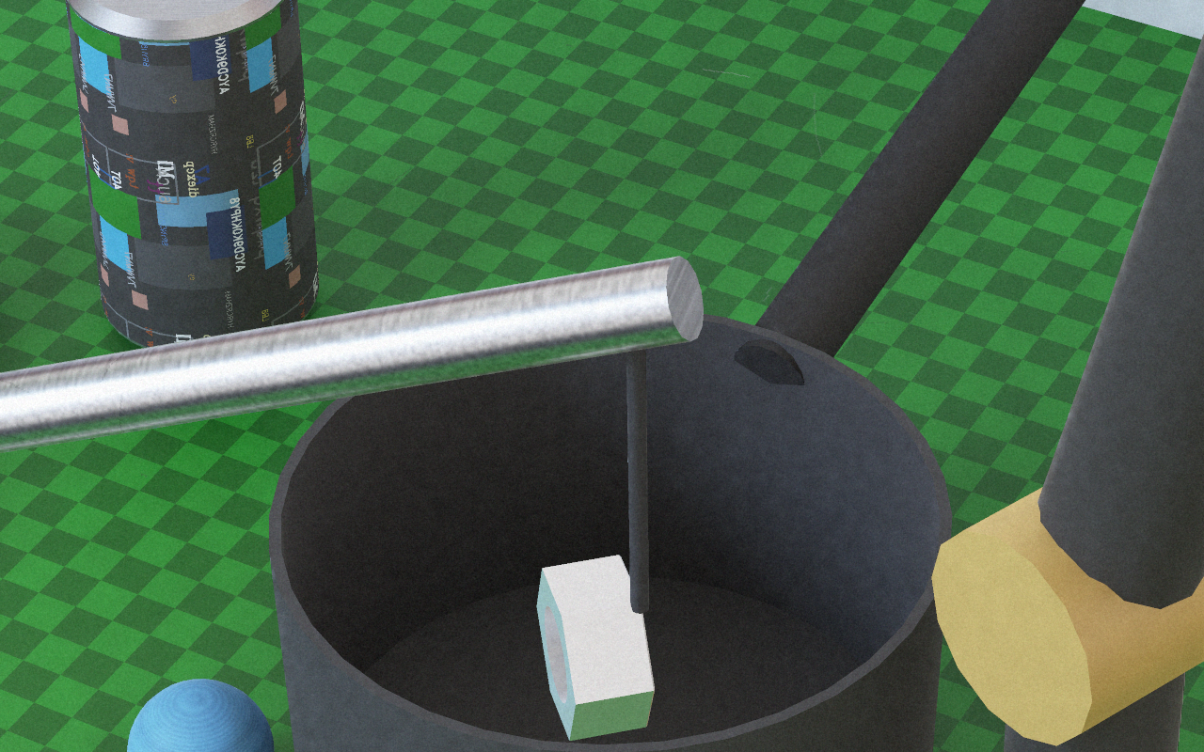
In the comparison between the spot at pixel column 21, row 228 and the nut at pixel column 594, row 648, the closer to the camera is the nut at pixel column 594, row 648.
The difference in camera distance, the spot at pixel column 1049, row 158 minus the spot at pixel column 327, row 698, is 30 centimeters.
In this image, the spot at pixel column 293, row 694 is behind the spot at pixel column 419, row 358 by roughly 36 centimeters.
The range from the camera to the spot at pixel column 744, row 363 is 107 centimeters.
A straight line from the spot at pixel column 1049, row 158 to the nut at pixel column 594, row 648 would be 64 centimeters long.
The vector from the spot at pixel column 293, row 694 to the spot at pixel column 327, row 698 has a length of 3 centimeters.
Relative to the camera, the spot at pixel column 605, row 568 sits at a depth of 68 centimeters.
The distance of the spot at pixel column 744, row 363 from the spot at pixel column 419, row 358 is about 43 centimeters.
